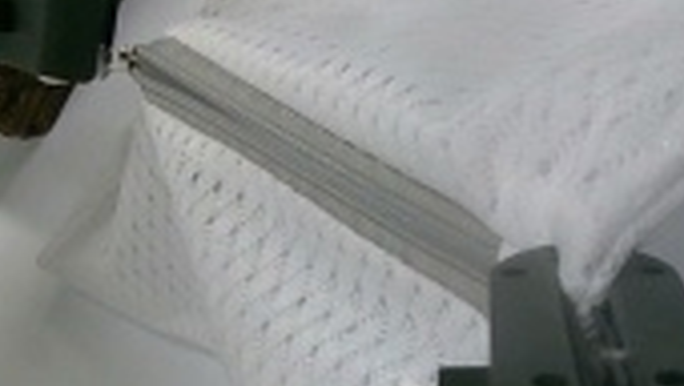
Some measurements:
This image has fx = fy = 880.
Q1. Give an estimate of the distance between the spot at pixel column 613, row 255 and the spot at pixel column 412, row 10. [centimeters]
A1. approx 16.5 cm

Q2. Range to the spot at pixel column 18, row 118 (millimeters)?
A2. Estimated at 417 mm.

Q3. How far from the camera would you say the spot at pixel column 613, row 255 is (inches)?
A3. About 4.1 in.

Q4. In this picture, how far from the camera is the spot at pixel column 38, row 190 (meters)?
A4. The camera is 0.405 m from the spot at pixel column 38, row 190.

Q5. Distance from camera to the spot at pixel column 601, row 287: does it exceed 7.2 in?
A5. No

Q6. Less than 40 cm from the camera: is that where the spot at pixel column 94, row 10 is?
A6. Yes

